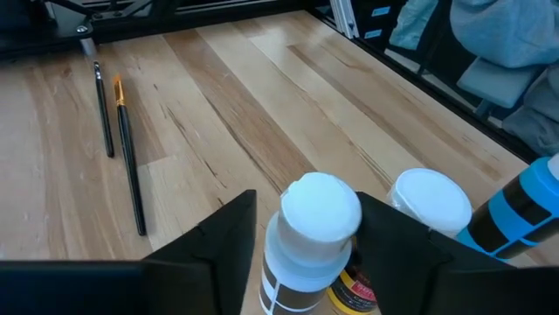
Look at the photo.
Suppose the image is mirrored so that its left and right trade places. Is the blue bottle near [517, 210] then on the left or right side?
Left
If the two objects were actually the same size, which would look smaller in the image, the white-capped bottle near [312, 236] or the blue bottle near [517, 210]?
The blue bottle
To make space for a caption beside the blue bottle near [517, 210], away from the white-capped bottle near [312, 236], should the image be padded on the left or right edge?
Right
